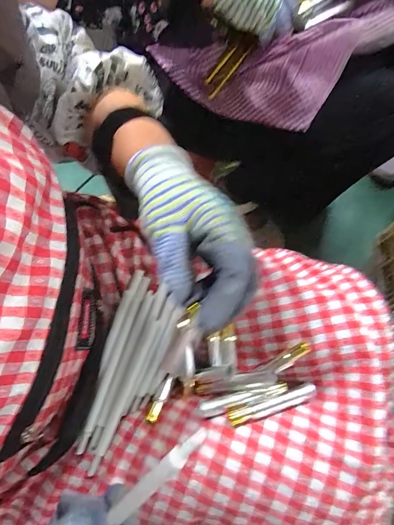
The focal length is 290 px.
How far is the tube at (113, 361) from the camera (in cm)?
29.9
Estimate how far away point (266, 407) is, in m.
0.273
